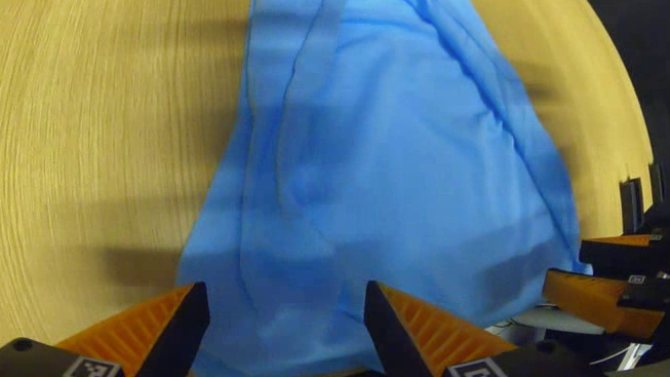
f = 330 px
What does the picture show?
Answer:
Robot gripper fingers with orange ribbed pads are over a piece of blue fabric on a wood-grain surface.
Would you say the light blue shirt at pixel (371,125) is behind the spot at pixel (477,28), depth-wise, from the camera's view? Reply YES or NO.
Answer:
NO
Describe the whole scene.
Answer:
A large piece of blue cloth lies loosely across a light wood-grain surface with a curved edge. Two black gripper fingers with orange ribbed pads reach in from the bottom, and another similar gripper is at the right near the cloth's edge. The area beyond the surface is dark at the upper right, with some pale cables at the lower right.
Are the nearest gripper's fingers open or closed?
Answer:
The fingers are open, with a wide gap between them.
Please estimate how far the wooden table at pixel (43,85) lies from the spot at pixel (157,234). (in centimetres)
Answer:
approx. 14.6 cm
